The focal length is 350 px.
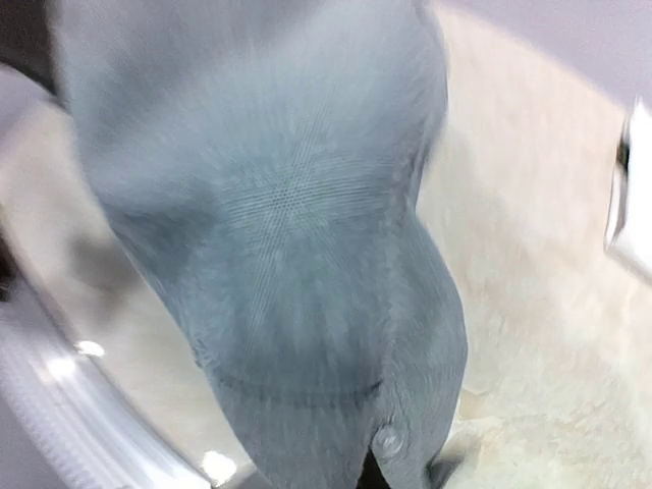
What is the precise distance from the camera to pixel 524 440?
0.829 ft

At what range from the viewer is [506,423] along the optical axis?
0.26 m

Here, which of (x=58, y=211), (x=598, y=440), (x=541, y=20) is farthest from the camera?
(x=541, y=20)

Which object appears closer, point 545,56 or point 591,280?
point 591,280

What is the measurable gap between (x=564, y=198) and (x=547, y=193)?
2.5cm

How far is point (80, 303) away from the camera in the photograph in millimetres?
314

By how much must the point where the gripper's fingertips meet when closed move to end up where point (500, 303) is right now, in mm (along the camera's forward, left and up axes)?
(207, -163, -4)

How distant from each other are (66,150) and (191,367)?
366 millimetres

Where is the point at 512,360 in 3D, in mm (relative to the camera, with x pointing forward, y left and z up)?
(281, -173, -109)

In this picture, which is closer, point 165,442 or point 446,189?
point 165,442

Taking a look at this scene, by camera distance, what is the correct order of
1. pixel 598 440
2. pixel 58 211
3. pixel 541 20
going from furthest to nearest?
1. pixel 541 20
2. pixel 58 211
3. pixel 598 440

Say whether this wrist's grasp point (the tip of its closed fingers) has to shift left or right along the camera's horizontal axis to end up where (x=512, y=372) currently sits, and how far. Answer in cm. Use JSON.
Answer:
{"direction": "right", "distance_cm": 17.1}

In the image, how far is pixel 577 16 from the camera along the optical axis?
35.1 cm

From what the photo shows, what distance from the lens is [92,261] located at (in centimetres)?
33.0

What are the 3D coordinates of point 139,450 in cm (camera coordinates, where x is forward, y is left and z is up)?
(26.0, 18.2, -20.0)

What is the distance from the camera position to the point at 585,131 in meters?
0.37

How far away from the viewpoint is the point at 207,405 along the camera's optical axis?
278 millimetres

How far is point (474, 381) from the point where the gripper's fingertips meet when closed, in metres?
0.24

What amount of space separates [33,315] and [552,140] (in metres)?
0.68

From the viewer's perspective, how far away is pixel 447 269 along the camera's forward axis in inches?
12.32

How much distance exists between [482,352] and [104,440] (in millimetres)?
381

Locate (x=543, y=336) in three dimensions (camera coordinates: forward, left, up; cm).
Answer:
(28.6, -21.0, -9.1)

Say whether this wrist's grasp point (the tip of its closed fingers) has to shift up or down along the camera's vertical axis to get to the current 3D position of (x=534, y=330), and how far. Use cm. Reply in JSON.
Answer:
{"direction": "down", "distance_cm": 3.2}

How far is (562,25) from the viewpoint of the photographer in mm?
380

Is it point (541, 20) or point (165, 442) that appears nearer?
point (165, 442)

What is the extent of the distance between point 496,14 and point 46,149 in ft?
2.46

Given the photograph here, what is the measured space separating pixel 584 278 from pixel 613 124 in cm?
27.1
